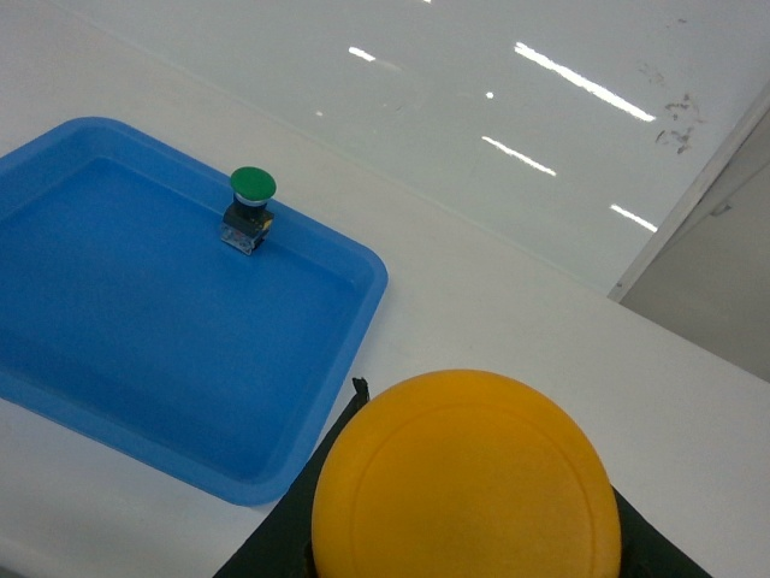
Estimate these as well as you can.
[request] Is pulling the green button at 253,183 to the left in the photo a way to move it away from the yellow cap at 458,476?
[reply] Yes
[request] If you walked around to the far side and faced the camera, would the yellow cap at 458,476 be on your right or left relative to the green button at 253,183?
[reply] Left
